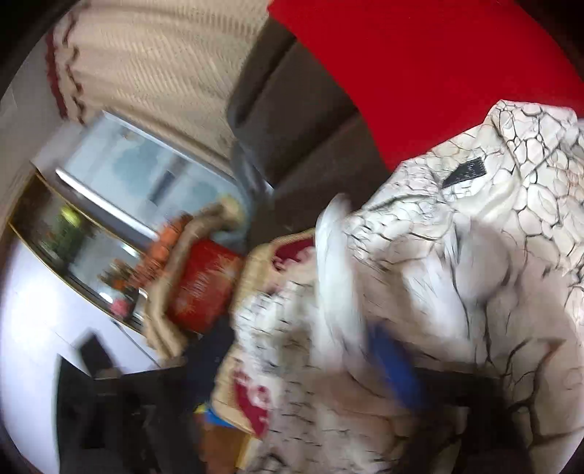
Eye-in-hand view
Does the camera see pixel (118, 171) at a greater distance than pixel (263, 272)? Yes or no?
Yes.
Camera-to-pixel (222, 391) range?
53.7cm, roughly.
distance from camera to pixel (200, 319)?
It's 65.6cm away.
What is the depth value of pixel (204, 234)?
That's 72.0cm.
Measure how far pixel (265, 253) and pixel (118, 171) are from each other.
95.1cm or so.
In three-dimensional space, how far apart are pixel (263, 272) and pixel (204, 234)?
Looks like 24.2cm.
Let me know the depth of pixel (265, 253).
The depth is 72.7cm.
